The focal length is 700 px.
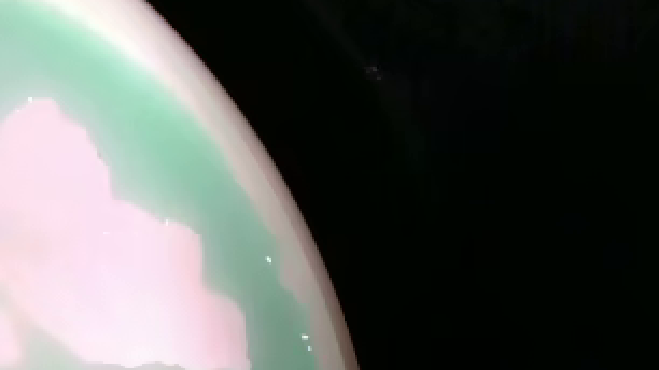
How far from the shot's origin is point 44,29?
11.3 centimetres

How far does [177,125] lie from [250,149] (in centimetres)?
1.2

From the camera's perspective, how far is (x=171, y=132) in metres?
0.108

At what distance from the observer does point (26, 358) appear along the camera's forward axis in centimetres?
11.5

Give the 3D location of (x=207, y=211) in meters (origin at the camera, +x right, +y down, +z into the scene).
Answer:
(-0.018, 0.004, 0.107)

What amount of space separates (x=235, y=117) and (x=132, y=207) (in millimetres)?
22

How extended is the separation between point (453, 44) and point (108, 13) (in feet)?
0.172

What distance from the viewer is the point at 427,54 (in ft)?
0.332

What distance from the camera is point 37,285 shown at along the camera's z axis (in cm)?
11.5

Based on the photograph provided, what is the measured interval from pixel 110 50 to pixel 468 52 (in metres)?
0.054

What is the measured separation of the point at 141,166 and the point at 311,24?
0.034 meters

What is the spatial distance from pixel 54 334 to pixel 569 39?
0.299 ft

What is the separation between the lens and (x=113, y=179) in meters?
0.111

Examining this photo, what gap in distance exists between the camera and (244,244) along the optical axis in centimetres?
10.6

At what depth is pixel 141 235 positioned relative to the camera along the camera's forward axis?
0.110 meters

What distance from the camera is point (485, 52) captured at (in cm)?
9.9

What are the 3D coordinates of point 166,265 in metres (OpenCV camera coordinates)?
(-0.025, 0.013, 0.109)

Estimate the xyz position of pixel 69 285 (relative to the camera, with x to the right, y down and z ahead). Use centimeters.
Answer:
(-4.2, 1.6, 11.3)
